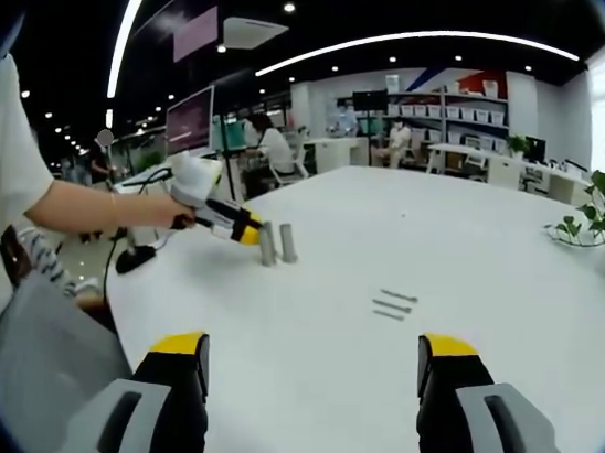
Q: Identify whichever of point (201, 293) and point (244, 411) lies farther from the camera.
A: point (201, 293)
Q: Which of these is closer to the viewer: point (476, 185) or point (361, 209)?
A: point (361, 209)
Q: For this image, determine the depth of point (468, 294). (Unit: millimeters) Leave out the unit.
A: 254
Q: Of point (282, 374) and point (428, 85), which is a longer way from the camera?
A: point (428, 85)
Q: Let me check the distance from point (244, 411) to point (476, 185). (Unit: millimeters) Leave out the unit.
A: 1034
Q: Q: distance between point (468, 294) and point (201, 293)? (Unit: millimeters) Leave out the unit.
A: 391
